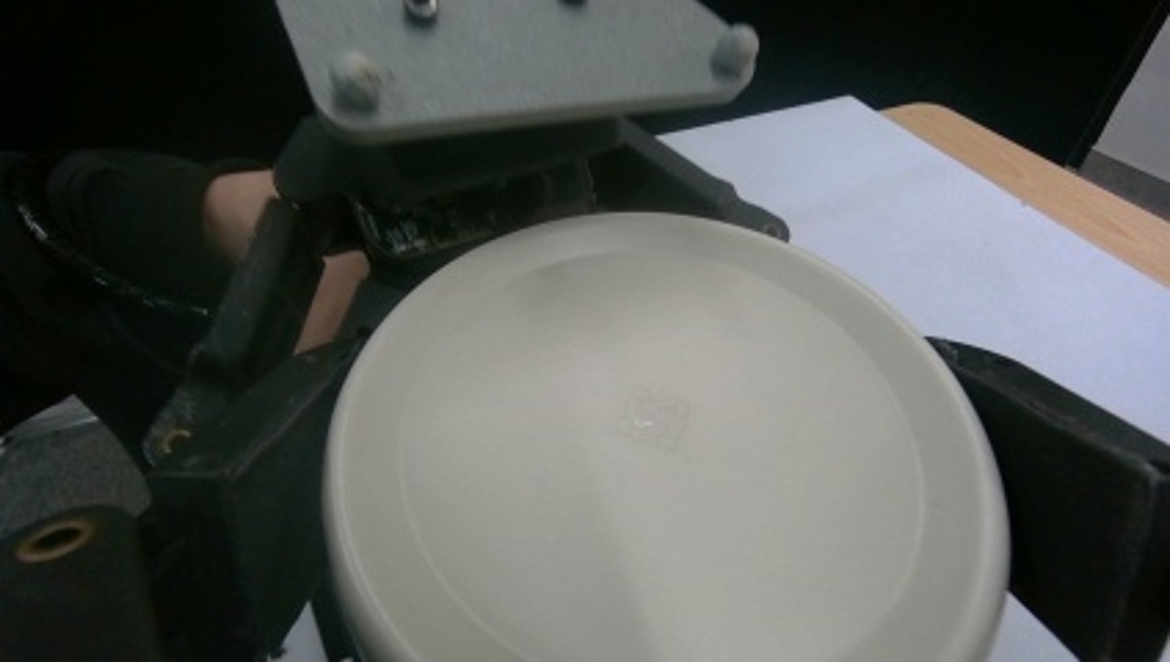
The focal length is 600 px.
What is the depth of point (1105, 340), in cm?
32.2
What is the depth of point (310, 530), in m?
0.071
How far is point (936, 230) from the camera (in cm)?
40.2
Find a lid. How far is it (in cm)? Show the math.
Position in the image: (660, 470)
Edge pixels: (332, 437), (983, 437)
Size in the image = 983 − 332 = 651 px
Real size ≈ 7.5 cm
Distance from the camera = focal length × real size / size in the image = 600 × 7.5 / 651 = 6.9 cm
